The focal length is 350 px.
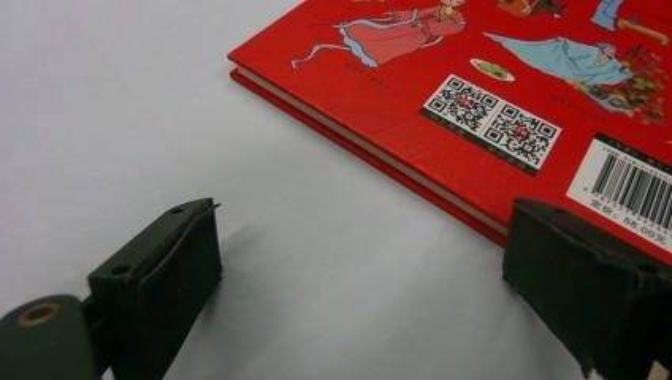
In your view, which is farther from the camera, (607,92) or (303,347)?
(607,92)

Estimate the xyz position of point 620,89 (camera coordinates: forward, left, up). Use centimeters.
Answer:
(12.3, -10.3, 3.7)

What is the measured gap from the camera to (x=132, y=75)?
13.8cm

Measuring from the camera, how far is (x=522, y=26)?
14.1 centimetres

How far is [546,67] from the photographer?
129 millimetres

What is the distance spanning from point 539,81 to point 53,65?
0.626 ft

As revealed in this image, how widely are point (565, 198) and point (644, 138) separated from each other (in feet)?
0.14

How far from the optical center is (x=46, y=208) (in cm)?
10.7

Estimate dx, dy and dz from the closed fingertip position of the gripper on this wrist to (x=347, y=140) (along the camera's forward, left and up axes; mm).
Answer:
(7, 6, 25)

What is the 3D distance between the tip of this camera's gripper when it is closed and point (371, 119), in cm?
3.1

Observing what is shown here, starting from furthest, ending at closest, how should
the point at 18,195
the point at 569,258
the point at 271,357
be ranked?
the point at 18,195
the point at 271,357
the point at 569,258

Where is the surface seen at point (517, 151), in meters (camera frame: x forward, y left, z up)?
(0.108, -0.057, 0.012)

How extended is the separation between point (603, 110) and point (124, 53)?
0.611 feet

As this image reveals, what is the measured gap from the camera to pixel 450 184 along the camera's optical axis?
4.00 inches

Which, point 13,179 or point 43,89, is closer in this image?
point 13,179

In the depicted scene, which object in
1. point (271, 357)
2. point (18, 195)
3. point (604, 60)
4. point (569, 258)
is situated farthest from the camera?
point (604, 60)

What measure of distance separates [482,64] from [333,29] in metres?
0.06

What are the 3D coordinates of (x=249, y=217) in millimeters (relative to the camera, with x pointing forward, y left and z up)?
(108, 27, -9)

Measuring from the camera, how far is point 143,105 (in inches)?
5.12

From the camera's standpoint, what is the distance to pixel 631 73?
12.8 centimetres

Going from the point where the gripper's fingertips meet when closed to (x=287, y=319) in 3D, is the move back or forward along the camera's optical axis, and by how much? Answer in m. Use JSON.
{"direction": "back", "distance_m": 0.020}

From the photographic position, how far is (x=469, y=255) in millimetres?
105

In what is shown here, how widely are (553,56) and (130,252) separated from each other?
0.504ft

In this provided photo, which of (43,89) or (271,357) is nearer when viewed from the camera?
(271,357)

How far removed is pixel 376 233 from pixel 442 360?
0.04m

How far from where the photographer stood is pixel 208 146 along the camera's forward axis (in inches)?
4.77

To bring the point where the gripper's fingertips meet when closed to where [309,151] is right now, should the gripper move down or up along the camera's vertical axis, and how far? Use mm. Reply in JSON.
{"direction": "up", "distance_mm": 21}
